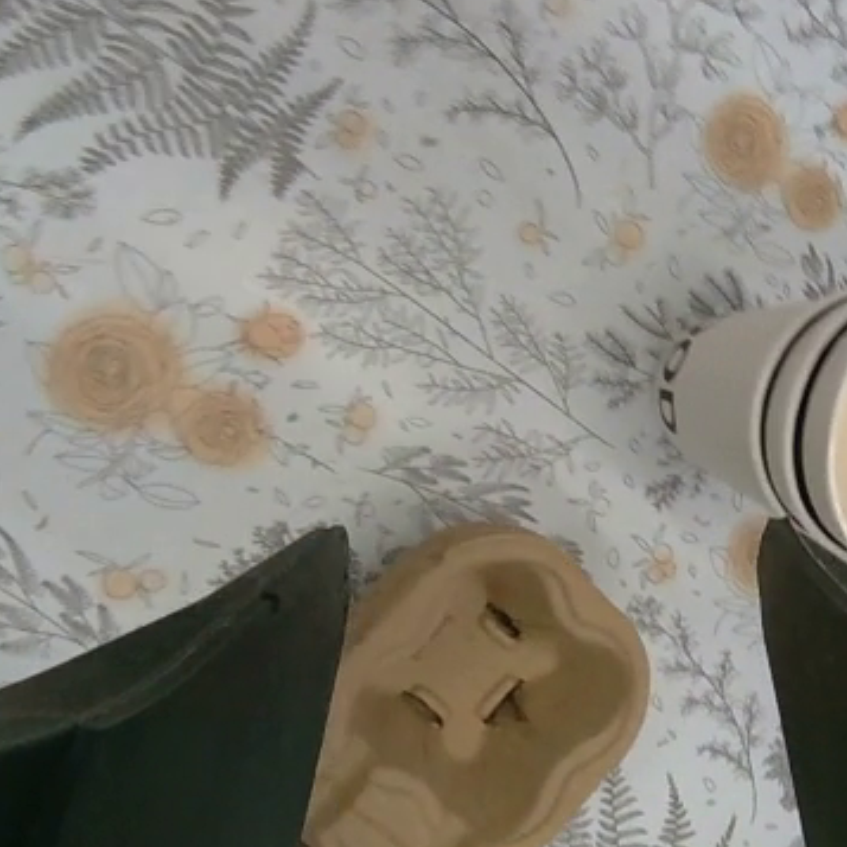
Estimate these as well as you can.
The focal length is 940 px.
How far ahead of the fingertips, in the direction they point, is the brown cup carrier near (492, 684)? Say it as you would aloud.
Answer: seventy-four millimetres
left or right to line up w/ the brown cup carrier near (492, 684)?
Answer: left
